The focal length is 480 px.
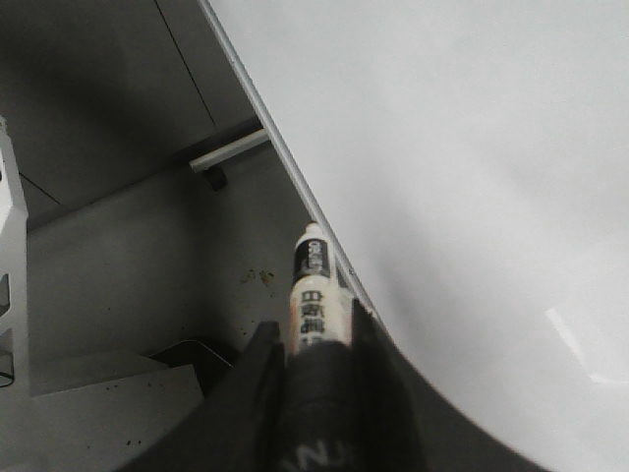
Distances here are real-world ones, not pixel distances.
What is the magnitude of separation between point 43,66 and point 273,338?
895 mm

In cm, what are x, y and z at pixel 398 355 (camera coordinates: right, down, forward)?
(1.6, 2.4, 9.0)

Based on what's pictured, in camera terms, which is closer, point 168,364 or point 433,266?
point 433,266

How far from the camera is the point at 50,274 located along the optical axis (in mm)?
1242

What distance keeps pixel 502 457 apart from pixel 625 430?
0.861 ft

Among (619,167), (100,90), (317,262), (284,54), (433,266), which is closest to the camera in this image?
(317,262)

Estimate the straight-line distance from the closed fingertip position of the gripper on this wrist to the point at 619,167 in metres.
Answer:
0.213

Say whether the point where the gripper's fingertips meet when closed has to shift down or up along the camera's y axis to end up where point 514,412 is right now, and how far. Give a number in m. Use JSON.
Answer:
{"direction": "down", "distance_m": 0.092}

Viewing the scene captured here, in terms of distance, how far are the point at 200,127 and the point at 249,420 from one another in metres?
1.163

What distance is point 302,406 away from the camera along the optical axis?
77mm

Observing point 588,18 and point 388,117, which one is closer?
point 588,18

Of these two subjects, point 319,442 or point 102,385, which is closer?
point 319,442

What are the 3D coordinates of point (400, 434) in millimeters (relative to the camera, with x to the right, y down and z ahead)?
(13, 30, 69)

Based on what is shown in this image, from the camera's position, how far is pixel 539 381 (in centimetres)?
30.4

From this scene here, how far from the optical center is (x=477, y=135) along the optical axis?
0.314 m

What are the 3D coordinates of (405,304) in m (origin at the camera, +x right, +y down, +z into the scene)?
(0.076, 0.064, 0.392)

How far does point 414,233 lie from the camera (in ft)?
1.221

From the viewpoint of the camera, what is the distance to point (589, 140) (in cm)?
25.9

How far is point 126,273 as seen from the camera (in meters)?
1.226

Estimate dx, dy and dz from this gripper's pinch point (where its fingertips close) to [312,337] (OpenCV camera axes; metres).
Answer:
(-0.003, -0.008, -0.016)

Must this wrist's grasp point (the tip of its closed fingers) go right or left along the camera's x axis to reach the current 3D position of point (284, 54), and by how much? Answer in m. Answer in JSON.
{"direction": "left", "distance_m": 0.029}

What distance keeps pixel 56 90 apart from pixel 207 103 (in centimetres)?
32.4

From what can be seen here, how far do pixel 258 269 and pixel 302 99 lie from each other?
2.542 feet

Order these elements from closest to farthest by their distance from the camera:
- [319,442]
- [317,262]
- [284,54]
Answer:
1. [319,442]
2. [317,262]
3. [284,54]

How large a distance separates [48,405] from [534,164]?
56.5 cm

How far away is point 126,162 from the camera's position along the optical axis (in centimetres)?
117.5

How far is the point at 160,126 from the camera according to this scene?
1.112 metres
